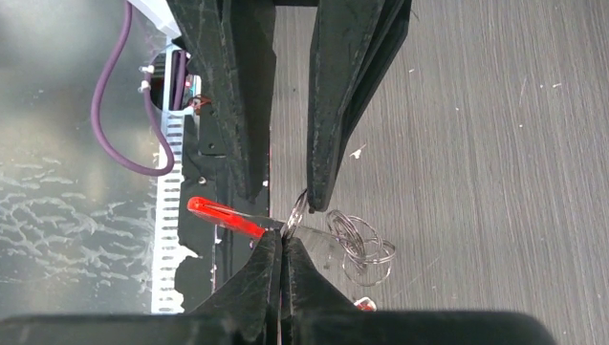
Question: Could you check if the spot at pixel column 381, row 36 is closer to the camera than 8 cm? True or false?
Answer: false

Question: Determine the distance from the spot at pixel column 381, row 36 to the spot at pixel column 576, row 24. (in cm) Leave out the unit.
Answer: 49.1

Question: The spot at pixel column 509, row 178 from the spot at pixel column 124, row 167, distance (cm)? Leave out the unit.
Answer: 43.5

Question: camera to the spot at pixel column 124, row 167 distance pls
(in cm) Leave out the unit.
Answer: 47.4

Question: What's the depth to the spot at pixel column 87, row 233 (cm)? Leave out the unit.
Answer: 45.4

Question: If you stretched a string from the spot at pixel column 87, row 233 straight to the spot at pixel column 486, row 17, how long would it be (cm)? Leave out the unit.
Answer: 53.4

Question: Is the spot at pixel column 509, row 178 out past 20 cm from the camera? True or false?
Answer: true

